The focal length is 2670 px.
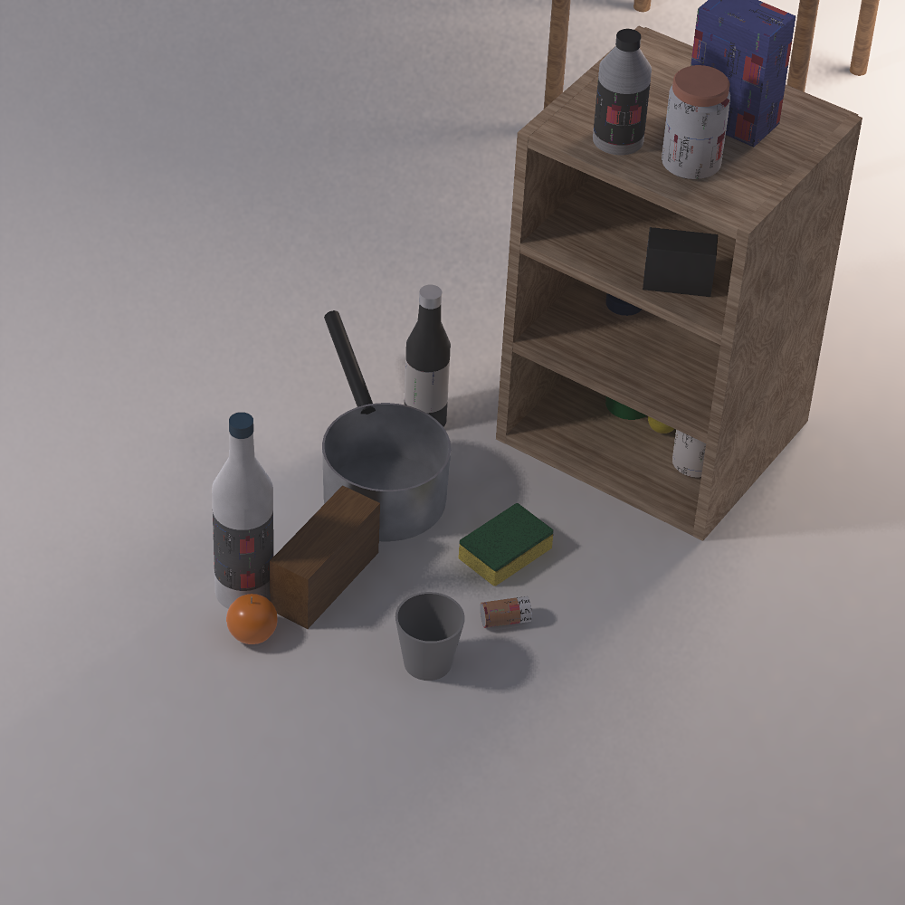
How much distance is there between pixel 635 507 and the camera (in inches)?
141.34

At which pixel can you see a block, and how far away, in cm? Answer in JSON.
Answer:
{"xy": [324, 557], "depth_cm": 337.3}

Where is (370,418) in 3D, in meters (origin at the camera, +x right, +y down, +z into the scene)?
(-0.110, -0.046, 3.592)

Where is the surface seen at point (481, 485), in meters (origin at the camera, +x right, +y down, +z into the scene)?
(0.039, 0.045, 3.610)

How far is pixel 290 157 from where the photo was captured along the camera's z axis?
4115 millimetres

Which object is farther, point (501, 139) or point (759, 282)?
point (501, 139)

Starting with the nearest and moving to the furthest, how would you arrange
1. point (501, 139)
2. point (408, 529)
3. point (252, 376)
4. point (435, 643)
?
point (435, 643) → point (408, 529) → point (252, 376) → point (501, 139)

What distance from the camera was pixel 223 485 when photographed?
3295mm

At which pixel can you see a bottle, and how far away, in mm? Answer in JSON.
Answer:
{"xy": [242, 519], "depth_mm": 3307}

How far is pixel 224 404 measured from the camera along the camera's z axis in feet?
12.15

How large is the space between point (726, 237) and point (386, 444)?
0.55 meters

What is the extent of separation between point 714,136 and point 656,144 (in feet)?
0.37

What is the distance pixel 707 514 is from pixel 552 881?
0.61 metres

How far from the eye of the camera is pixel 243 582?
11.107 ft

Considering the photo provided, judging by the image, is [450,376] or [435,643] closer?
[435,643]

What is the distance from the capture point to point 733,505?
3599 millimetres

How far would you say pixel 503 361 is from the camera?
357.5cm

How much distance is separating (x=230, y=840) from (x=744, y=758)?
63.8 centimetres

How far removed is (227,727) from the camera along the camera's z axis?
3.28 m
